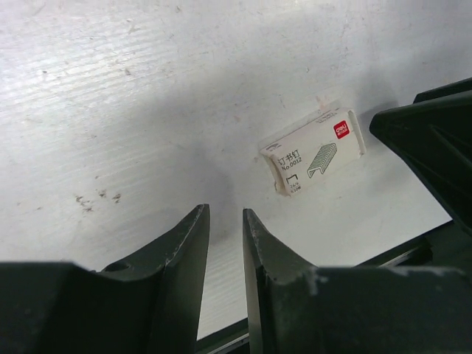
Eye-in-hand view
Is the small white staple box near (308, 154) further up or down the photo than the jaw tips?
Up
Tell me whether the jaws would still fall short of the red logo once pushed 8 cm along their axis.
Nope
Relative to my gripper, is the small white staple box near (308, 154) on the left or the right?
right
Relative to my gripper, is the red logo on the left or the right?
right
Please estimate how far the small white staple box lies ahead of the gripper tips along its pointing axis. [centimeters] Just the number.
3.3
